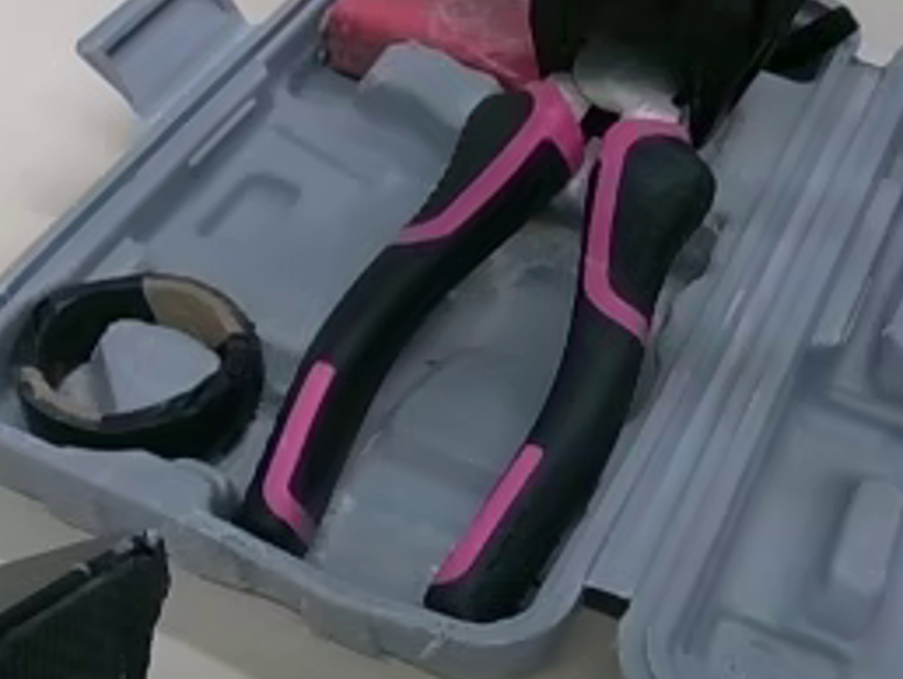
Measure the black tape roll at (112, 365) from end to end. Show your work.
True size ≈ 4.2 cm
Edges: (15, 365), (264, 365)
Size in the image = 264 - 15 = 249 px
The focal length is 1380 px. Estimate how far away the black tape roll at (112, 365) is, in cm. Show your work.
Depth = focal length · true size / size in the image = 1380 · 4.2 / 249 = 23.3 cm
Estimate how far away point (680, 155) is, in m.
0.246
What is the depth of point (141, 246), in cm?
26.6
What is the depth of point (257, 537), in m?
0.220
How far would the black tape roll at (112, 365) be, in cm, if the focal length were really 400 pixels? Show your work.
Depth = focal length · true size / size in the image = 400 · 4.2 / 249 = 6.7 cm
